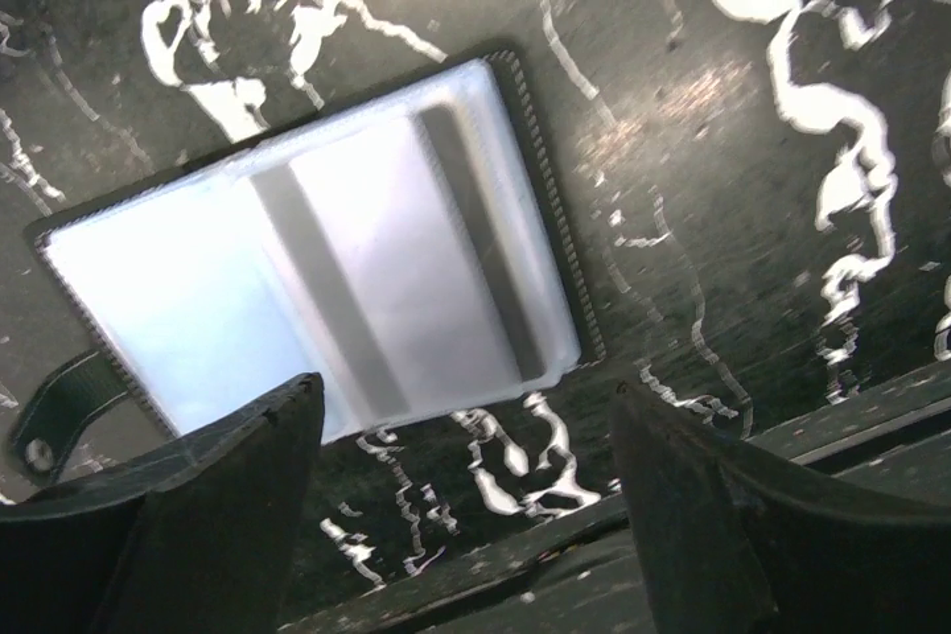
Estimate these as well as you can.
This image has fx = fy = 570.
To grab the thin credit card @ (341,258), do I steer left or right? Hmm, left.
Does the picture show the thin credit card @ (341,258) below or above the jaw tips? In the picture, the thin credit card @ (341,258) is above the jaw tips.
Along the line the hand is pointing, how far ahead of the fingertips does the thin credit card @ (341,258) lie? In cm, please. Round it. The thin credit card @ (341,258): 4 centimeters.
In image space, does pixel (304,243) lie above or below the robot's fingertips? In the image, pixel (304,243) is above the robot's fingertips.
